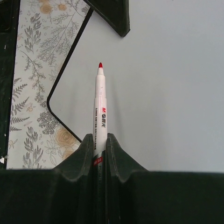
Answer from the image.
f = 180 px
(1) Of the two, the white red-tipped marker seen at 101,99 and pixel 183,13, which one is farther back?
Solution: Pixel 183,13
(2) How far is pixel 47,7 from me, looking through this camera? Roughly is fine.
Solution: 438 millimetres
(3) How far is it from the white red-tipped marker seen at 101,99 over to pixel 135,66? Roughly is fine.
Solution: 106 millimetres
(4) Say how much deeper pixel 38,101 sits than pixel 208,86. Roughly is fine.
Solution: 177 millimetres
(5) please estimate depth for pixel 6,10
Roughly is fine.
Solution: 413 millimetres
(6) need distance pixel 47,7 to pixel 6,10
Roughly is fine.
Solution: 94 millimetres
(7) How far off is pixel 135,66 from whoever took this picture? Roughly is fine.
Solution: 224 millimetres
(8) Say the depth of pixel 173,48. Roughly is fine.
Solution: 195 millimetres
